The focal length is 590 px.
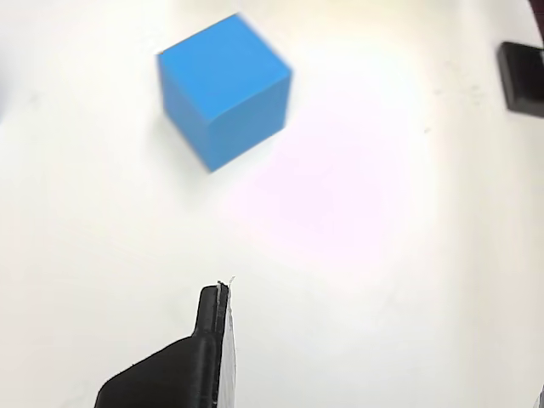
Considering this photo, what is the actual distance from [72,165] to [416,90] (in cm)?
20.4

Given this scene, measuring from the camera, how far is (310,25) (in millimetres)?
353

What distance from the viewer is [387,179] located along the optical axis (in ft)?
1.020

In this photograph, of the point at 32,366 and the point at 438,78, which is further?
the point at 438,78

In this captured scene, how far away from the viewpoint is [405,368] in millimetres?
270

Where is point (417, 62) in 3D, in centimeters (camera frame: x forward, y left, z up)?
(34.6, -8.0, 8.9)

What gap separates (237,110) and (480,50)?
18.3 centimetres

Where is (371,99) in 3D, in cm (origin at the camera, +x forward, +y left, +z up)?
(33.1, -4.8, 6.1)

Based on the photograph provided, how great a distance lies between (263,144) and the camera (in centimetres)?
31.5

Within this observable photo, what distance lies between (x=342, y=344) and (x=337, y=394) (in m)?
0.025

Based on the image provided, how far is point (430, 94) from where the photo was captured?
0.336 meters

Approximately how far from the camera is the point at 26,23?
0.345 metres

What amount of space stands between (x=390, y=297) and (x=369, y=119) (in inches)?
4.06

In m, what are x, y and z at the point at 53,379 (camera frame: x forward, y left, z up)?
(0.256, 0.116, -0.086)

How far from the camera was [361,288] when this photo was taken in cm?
28.6

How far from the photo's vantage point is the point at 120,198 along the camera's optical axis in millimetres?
298

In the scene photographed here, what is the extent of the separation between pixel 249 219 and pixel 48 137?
12.8cm

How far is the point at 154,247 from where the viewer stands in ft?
0.944

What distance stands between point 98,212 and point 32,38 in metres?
0.143

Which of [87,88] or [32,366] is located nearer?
[32,366]

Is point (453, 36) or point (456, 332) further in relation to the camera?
point (453, 36)
